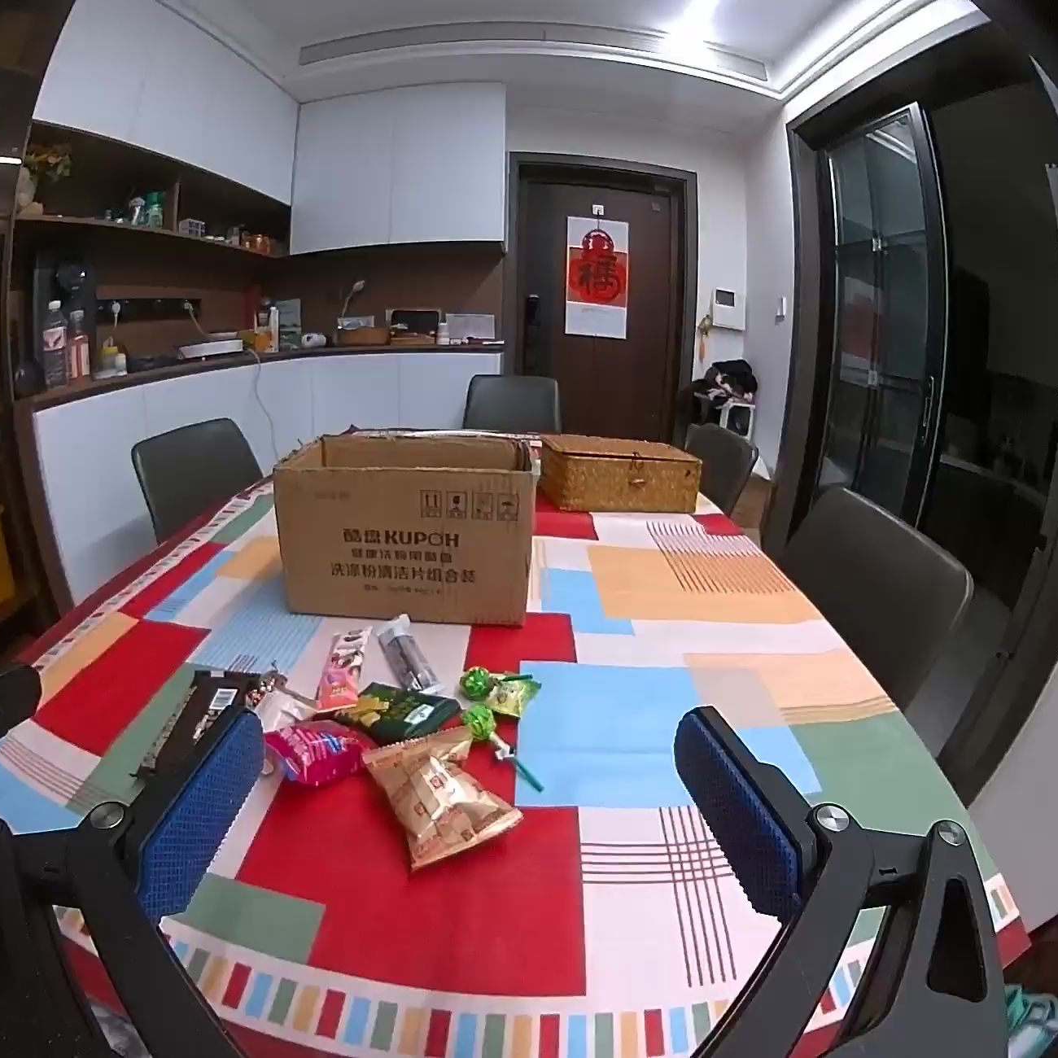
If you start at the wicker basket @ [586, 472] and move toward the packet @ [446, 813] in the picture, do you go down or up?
down
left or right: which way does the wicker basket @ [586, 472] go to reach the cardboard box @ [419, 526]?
left
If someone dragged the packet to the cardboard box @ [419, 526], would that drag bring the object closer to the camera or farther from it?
farther
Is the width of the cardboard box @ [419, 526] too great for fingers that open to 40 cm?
no
